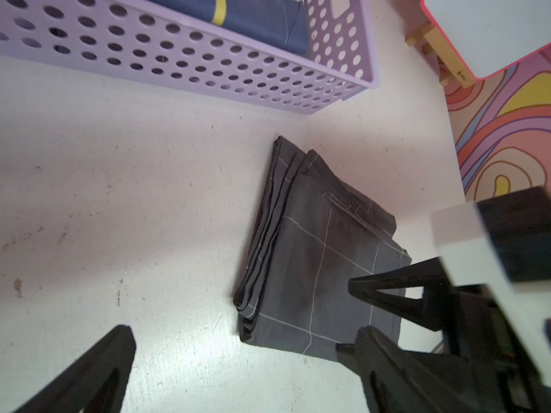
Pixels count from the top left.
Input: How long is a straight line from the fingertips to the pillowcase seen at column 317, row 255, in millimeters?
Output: 196 millimeters
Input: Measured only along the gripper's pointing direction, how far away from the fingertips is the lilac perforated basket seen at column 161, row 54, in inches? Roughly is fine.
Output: 5 inches
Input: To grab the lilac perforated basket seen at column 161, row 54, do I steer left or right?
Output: left
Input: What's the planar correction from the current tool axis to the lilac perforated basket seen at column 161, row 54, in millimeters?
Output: left 56 millimeters / up 102 millimeters
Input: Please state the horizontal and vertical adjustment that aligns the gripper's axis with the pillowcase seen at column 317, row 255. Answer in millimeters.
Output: right 86 millimeters / down 81 millimeters
